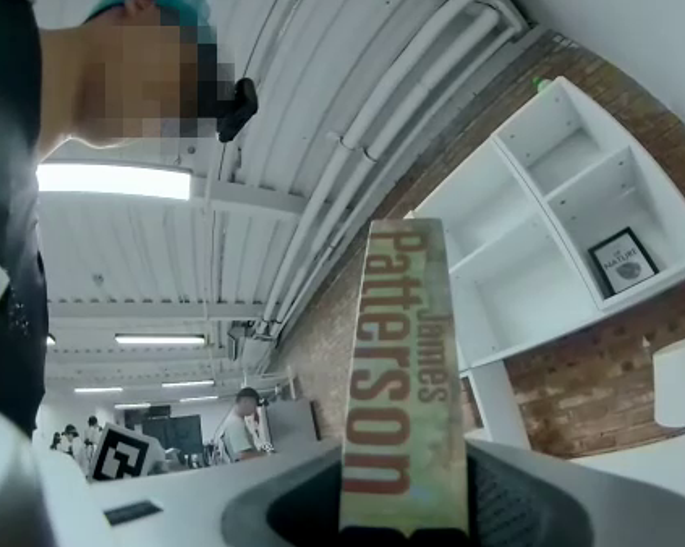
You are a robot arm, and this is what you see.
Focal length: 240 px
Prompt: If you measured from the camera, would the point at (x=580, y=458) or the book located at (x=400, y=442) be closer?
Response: book located at (x=400, y=442)

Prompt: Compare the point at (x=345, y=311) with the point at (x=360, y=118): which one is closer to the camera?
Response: point at (x=360, y=118)

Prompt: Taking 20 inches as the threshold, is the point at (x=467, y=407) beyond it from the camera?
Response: Yes.

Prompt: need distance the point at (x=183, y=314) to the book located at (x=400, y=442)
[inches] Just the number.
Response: 139.8

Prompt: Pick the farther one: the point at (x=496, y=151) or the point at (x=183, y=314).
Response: point at (x=183, y=314)

